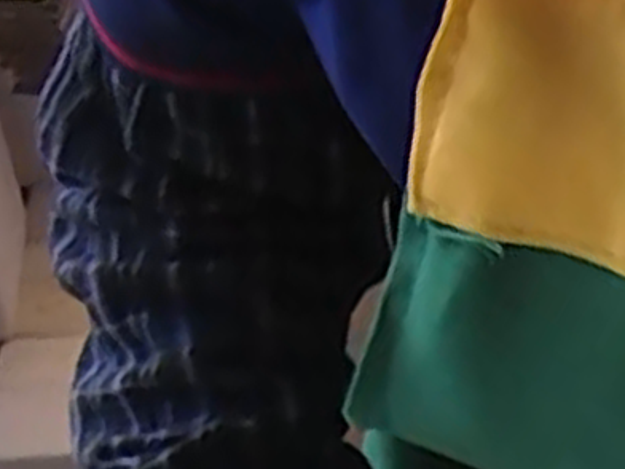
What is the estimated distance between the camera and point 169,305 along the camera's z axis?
366 mm

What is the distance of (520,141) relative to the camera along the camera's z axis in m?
0.209

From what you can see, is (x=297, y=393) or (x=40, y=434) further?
(x=40, y=434)

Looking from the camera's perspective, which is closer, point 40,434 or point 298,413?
point 298,413

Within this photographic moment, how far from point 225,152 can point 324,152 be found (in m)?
0.029

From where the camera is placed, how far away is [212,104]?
0.339m

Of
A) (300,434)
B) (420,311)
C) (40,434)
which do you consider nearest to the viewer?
(420,311)

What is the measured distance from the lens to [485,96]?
0.208 metres

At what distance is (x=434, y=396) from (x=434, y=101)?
0.062 m

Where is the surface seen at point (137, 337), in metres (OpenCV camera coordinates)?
(-0.054, 0.031, 0.367)

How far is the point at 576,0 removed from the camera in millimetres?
204

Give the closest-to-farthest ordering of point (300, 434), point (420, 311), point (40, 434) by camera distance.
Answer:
point (420, 311), point (300, 434), point (40, 434)

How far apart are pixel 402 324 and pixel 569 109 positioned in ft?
0.190

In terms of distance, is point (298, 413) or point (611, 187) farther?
point (298, 413)

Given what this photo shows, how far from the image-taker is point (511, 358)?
228 mm

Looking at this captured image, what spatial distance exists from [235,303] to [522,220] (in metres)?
0.167

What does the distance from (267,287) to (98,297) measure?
52mm

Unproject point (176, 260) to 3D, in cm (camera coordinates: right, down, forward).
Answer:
(-4.2, 0.8, 36.8)

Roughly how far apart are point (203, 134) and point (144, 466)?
9.7 cm

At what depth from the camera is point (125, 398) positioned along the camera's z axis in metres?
0.370

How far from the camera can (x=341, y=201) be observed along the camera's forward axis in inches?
15.11

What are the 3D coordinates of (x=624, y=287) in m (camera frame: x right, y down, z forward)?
(0.054, 0.009, 0.212)

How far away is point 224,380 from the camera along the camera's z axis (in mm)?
355
